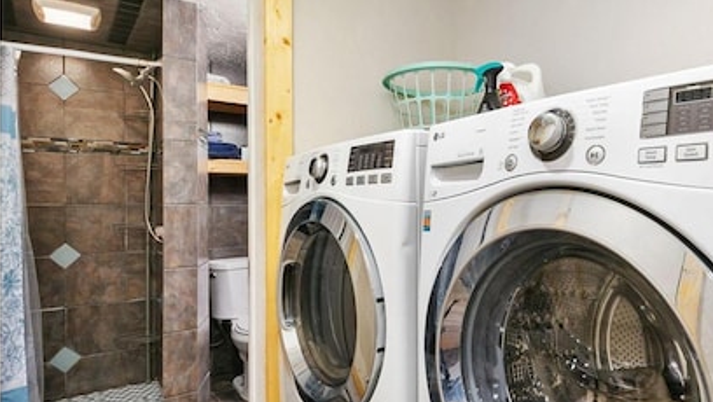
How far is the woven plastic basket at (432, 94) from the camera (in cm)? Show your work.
Edges: (392, 105), (484, 78)
True size ≈ 33.2 cm
Apparent size = √((484 − 392)² + (105 − 78)²) = 96 px
Focal length ≈ 490 px
Distance from the camera = focal length × true size ÷ apparent size = 490 × 33.2 ÷ 96 = 169.5 cm
